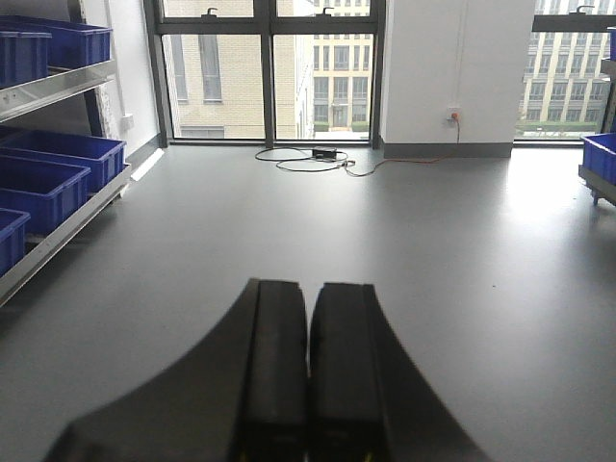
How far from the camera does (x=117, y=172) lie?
7.844 feet

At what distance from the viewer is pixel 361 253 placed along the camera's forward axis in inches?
80.72

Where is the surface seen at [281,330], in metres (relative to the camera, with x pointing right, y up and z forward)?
(-0.003, -0.025, 0.099)

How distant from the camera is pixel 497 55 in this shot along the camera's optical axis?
3042 mm

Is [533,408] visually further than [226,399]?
Yes

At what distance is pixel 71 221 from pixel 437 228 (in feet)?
5.390

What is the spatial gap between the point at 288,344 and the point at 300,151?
328.5cm

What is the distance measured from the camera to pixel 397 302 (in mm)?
1757

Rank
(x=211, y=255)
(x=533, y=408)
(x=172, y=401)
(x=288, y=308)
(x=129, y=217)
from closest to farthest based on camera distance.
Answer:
1. (x=172, y=401)
2. (x=288, y=308)
3. (x=533, y=408)
4. (x=211, y=255)
5. (x=129, y=217)

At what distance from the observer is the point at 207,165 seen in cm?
318.3

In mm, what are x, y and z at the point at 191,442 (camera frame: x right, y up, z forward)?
(-15, -32, 65)

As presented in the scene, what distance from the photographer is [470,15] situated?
117.69 inches

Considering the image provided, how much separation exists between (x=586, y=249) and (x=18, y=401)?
2.239 meters

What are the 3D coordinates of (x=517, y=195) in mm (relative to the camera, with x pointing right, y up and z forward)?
(1226, 79, 2669)

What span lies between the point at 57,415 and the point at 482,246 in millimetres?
1730

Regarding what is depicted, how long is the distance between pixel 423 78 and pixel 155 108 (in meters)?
1.831

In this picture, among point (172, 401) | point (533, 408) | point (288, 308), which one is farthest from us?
point (533, 408)

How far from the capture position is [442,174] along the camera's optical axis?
2948 mm

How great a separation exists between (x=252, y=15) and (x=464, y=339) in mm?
2463

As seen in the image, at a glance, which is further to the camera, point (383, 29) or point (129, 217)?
point (383, 29)

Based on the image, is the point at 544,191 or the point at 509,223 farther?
the point at 544,191

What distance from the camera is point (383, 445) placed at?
7.2cm

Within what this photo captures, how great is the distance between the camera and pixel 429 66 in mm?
3067
